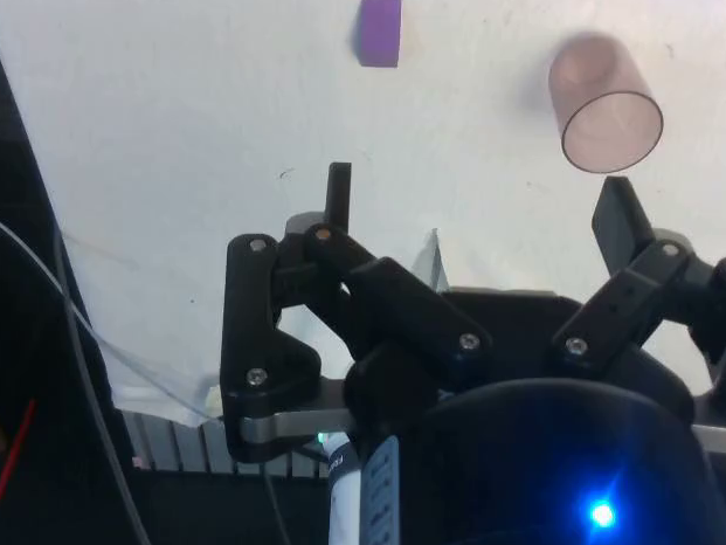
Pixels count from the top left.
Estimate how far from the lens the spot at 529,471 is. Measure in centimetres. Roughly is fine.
11 cm
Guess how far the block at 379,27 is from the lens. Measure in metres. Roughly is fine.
0.53 m
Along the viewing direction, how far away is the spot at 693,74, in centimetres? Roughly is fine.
57 cm
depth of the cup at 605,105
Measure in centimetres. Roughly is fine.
49 cm
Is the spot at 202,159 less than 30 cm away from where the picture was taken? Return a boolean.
False
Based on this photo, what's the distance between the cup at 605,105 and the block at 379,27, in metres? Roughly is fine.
0.17 m
